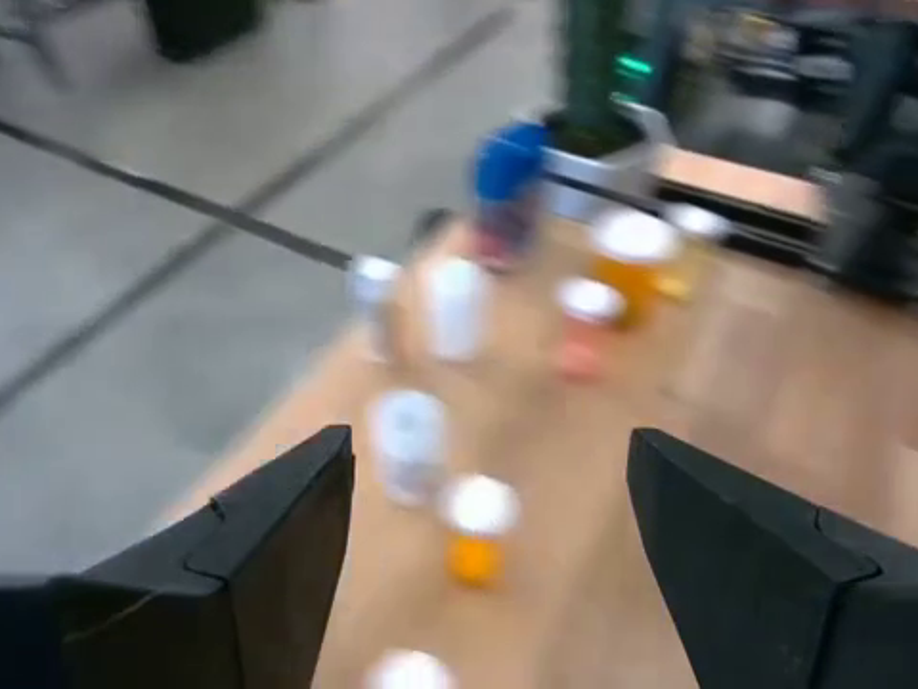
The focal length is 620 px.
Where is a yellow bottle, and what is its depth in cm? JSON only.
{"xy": [632, 236], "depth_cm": 37.4}
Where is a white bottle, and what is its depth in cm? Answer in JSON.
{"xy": [458, 284], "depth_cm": 35.7}
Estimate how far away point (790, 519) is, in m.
0.070
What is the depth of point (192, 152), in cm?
240.4
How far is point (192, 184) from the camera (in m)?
2.253
